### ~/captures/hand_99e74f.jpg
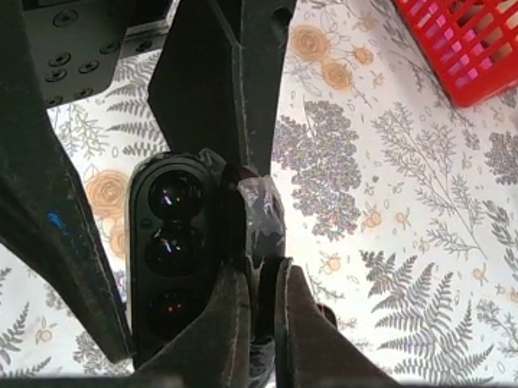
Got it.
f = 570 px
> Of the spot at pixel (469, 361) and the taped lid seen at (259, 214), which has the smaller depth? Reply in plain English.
Between the taped lid seen at (259, 214) and the spot at pixel (469, 361), the nearer to the camera turns out to be the taped lid seen at (259, 214).
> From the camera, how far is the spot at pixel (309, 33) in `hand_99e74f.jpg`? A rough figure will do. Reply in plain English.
The camera is separated from the spot at pixel (309, 33) in `hand_99e74f.jpg` by 547 mm.
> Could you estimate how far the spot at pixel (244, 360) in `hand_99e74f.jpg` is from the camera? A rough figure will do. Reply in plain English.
The spot at pixel (244, 360) in `hand_99e74f.jpg` is at a depth of 87 mm.
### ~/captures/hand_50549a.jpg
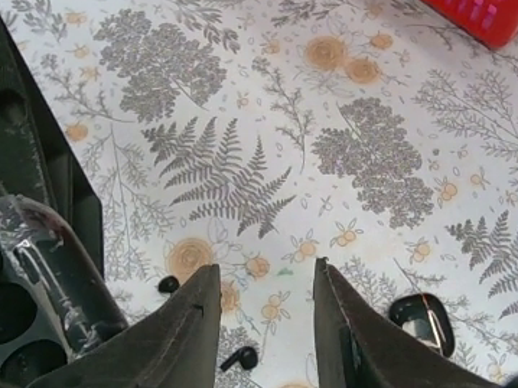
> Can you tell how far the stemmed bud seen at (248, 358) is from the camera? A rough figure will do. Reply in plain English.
The camera is separated from the stemmed bud seen at (248, 358) by 434 mm.
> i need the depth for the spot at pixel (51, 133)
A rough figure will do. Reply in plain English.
The distance from the camera to the spot at pixel (51, 133) is 201 mm.
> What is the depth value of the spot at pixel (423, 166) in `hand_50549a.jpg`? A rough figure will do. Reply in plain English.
The spot at pixel (423, 166) in `hand_50549a.jpg` appears at a camera distance of 491 mm.
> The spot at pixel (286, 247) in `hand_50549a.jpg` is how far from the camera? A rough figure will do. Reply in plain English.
The camera sees the spot at pixel (286, 247) in `hand_50549a.jpg` at a depth of 475 mm.
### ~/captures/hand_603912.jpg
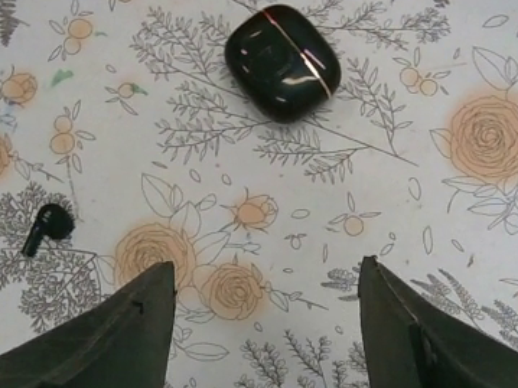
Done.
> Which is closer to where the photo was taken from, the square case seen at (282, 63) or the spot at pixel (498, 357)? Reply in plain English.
Comparing the square case seen at (282, 63) and the spot at pixel (498, 357), the smaller distance from the camera belongs to the spot at pixel (498, 357).
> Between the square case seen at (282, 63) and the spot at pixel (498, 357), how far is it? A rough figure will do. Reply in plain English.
The Euclidean distance from the spot at pixel (498, 357) to the square case seen at (282, 63) measures 194 mm.
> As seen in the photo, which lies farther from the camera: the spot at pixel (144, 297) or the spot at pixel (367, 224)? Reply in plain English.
Between the spot at pixel (144, 297) and the spot at pixel (367, 224), the one lying at greater depth is the spot at pixel (367, 224).
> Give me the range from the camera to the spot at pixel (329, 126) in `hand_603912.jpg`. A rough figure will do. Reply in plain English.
The distance between the camera and the spot at pixel (329, 126) in `hand_603912.jpg` comes out to 274 mm.
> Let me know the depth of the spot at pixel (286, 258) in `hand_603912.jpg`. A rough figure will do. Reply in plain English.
The distance between the camera and the spot at pixel (286, 258) in `hand_603912.jpg` comes out to 268 mm.
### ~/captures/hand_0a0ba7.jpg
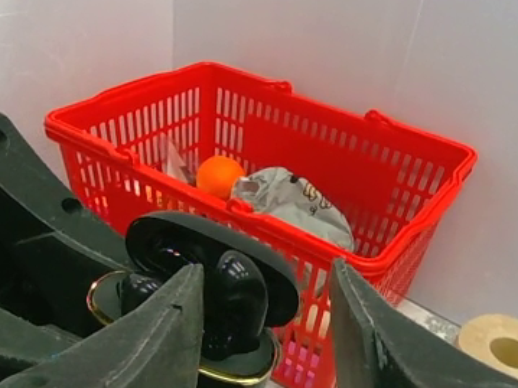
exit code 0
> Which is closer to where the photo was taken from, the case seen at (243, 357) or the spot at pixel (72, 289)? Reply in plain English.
Measured from the camera, the closer of the case seen at (243, 357) and the spot at pixel (72, 289) is the case seen at (243, 357).
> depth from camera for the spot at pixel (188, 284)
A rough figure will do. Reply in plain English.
In this image, the depth of the spot at pixel (188, 284) is roughly 126 mm.
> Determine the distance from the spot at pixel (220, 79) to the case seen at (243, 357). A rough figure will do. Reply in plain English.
Measured in 3D, the distance from the spot at pixel (220, 79) to the case seen at (243, 357) is 767 mm.
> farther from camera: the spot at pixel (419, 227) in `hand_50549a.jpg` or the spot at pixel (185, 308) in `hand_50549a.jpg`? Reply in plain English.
Ranking the spot at pixel (419, 227) in `hand_50549a.jpg` and the spot at pixel (185, 308) in `hand_50549a.jpg` by depth, the farther comes out as the spot at pixel (419, 227) in `hand_50549a.jpg`.
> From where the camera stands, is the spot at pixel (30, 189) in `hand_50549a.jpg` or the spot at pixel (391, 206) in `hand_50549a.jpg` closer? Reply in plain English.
Comparing how far the spot at pixel (30, 189) in `hand_50549a.jpg` and the spot at pixel (391, 206) in `hand_50549a.jpg` are from the camera, the nearer is the spot at pixel (30, 189) in `hand_50549a.jpg`.
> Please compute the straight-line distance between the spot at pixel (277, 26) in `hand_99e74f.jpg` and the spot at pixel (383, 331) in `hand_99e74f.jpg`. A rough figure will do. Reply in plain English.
The spot at pixel (383, 331) in `hand_99e74f.jpg` lies at a distance from the spot at pixel (277, 26) in `hand_99e74f.jpg` of about 376 mm.
